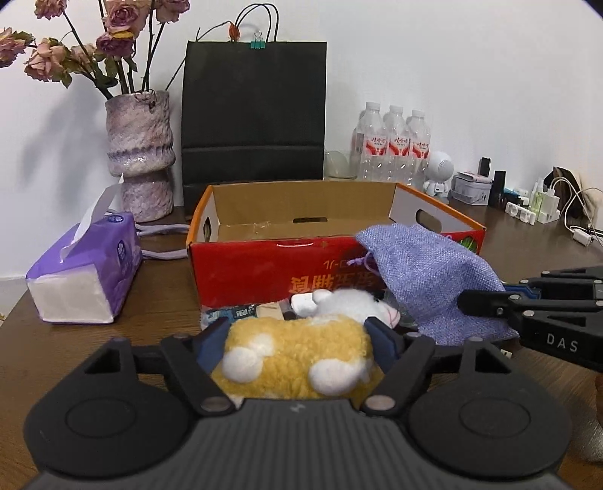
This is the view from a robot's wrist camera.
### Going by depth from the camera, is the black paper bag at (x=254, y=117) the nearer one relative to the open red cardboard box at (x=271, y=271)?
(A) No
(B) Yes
(A)

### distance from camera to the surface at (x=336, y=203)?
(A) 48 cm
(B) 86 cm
(A)

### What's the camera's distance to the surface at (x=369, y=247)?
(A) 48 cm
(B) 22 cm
(B)

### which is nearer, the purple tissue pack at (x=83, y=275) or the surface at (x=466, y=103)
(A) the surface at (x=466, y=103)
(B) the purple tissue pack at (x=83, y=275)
(B)

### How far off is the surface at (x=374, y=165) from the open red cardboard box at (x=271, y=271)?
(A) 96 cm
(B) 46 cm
(B)

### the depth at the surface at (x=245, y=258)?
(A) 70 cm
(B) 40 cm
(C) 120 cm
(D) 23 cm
(D)

